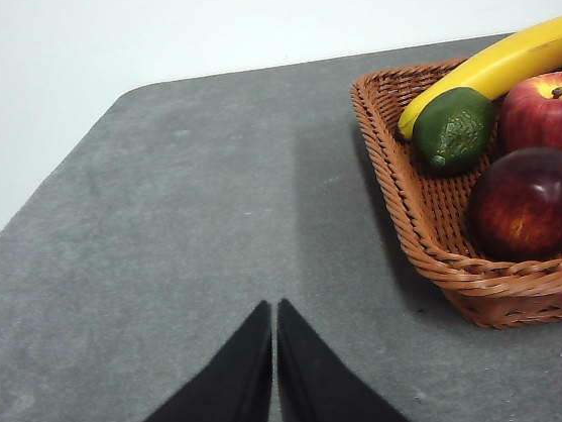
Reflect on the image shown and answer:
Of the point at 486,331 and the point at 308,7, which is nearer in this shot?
the point at 486,331

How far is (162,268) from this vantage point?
331 mm

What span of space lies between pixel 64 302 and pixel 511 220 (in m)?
0.288

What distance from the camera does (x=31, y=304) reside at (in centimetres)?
31.8

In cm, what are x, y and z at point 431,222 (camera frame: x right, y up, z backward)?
(10.2, -0.8, -31.4)

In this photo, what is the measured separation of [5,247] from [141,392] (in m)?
0.215

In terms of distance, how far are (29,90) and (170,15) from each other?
26.0 centimetres

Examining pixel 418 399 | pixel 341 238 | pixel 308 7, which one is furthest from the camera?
pixel 308 7

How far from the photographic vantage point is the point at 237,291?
30.1 centimetres

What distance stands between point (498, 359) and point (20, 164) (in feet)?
2.609

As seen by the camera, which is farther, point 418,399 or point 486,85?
point 486,85

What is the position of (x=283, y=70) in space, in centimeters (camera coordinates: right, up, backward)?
(0.3, 21.1, -68.2)

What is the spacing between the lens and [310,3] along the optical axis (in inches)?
25.46

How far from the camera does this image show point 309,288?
294 mm

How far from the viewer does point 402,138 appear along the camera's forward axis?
0.412 m

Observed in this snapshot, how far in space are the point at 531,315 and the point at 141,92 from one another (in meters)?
0.625

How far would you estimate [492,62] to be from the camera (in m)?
0.379

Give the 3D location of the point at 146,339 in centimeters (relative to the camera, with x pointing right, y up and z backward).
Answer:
(-8.1, -7.8, -27.8)

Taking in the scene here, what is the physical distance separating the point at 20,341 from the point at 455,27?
0.664 meters

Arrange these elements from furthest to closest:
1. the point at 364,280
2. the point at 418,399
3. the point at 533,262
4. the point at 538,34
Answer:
1. the point at 538,34
2. the point at 364,280
3. the point at 418,399
4. the point at 533,262

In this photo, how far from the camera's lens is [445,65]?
42.7 cm

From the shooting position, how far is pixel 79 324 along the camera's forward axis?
11.65 inches

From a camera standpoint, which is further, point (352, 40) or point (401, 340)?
point (352, 40)
